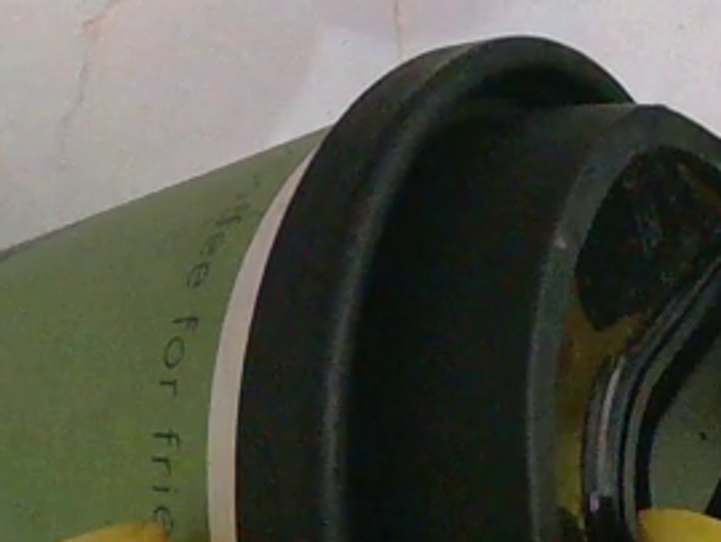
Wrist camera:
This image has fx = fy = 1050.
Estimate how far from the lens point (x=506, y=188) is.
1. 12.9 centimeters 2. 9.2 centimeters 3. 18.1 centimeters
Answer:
2. 9.2 centimeters
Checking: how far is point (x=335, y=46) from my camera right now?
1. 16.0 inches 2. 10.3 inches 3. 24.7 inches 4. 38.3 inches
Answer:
2. 10.3 inches
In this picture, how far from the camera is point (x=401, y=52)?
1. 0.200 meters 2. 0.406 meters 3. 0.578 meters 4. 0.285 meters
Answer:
4. 0.285 meters
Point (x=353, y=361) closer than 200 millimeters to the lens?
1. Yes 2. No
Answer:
1. Yes
